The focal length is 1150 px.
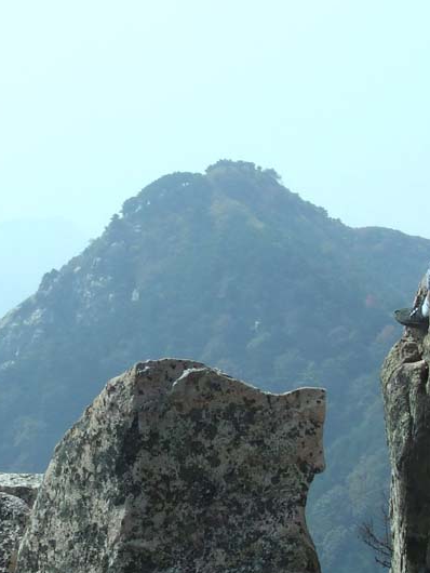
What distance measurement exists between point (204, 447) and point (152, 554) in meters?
0.95

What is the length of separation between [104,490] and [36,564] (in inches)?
49.8

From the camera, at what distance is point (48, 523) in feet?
33.0

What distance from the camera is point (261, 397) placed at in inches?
374

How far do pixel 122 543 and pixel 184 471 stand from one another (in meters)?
0.75

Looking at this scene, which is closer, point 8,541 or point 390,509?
point 390,509

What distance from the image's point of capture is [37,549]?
10.2 metres

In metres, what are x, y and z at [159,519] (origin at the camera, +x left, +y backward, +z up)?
(0.45, -9.15, -1.87)

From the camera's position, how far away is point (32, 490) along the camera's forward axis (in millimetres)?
12227

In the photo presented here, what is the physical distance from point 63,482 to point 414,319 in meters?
3.37

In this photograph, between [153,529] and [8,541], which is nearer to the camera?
[153,529]

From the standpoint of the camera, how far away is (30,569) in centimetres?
1018

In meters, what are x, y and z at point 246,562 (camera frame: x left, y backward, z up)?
(-0.25, -9.16, -2.24)

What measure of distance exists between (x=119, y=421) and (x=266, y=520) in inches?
57.1

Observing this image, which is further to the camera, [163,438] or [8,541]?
[8,541]

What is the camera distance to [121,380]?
369 inches

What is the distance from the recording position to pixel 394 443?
893cm

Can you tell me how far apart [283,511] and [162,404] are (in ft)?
4.37

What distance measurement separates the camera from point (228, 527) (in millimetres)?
9219

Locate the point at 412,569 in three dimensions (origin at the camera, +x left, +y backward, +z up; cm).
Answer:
(-151, -859, -216)

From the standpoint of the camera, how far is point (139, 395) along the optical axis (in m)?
9.23
